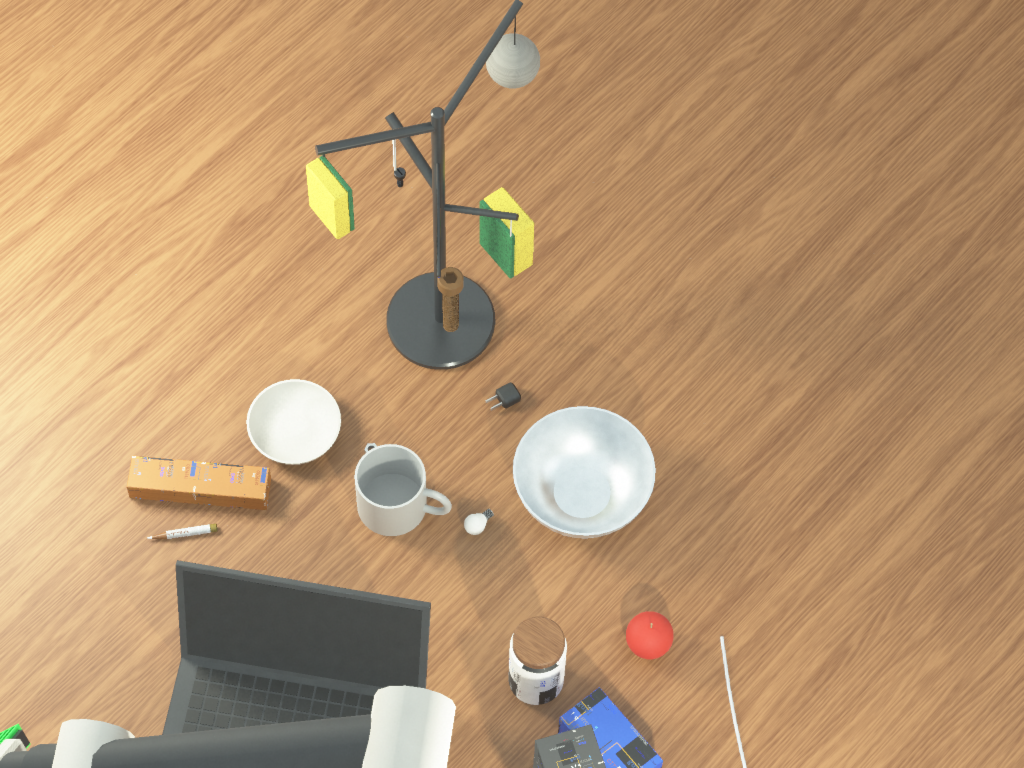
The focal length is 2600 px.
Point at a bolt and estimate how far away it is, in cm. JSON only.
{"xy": [450, 296], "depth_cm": 308.7}
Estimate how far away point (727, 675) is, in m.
3.265
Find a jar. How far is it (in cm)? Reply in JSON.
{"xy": [537, 660], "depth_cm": 313.0}
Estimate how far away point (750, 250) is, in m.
3.553
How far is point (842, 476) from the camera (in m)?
3.399
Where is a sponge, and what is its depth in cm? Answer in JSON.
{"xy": [330, 197], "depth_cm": 301.5}
